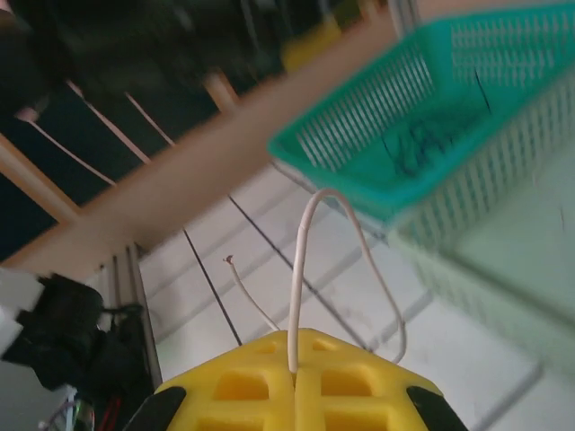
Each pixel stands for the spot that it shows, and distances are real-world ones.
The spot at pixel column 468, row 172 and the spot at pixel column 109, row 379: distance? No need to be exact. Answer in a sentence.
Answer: From the spot at pixel column 468, row 172 to the spot at pixel column 109, row 379 it is 423 millimeters.
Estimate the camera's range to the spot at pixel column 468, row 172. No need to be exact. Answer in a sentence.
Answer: The scene depth at the spot at pixel column 468, row 172 is 318 millimeters.
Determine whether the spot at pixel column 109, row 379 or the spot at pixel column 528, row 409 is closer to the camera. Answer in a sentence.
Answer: Looking at the spot at pixel column 109, row 379 and the spot at pixel column 528, row 409, what sits nearer the lens is the spot at pixel column 528, row 409.
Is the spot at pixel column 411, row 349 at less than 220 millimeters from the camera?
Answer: No.
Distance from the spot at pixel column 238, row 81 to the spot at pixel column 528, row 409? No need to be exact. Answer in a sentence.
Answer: A string stretched from the spot at pixel column 528, row 409 to the spot at pixel column 238, row 81 would measure 621 millimeters.
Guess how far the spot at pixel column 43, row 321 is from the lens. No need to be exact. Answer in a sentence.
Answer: The z-distance from the camera to the spot at pixel column 43, row 321 is 328 millimeters.
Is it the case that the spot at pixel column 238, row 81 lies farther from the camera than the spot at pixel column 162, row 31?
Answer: Yes.
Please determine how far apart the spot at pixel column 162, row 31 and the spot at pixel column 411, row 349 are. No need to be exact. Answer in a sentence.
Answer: The distance from the spot at pixel column 162, row 31 to the spot at pixel column 411, row 349 is 307 millimeters.
